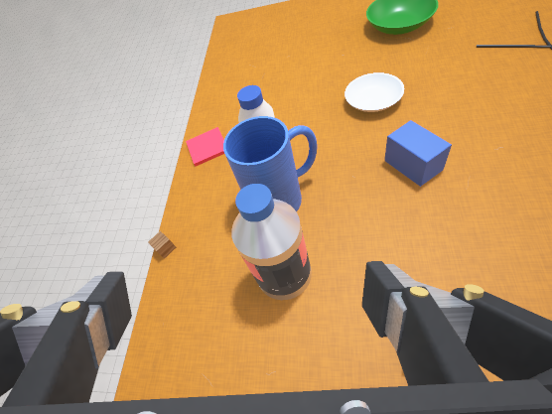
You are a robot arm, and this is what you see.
1. i need the depth for the cube @ (162, 244)
Reply in plain English.
It's about 43.7 cm away.
2. i need the depth for the box @ (416, 152)
Reply in plain English.
It's about 39.1 cm away.
3. i need the depth for the bottle @ (271, 242)
Reply in plain English.
It's about 29.0 cm away.
4. i need the depth for the mug
Reply in plain English.
It's about 41.9 cm away.
5. i need the depth for point (471, 155)
Reply in plain English.
It's about 42.5 cm away.
6. i need the depth for point (270, 131)
Reply in plain English.
It's about 39.5 cm away.
7. How far to the side of the end effector does the box @ (416, 152) lie? Reply in plain English.
Estimate: 20.1 cm to the right.
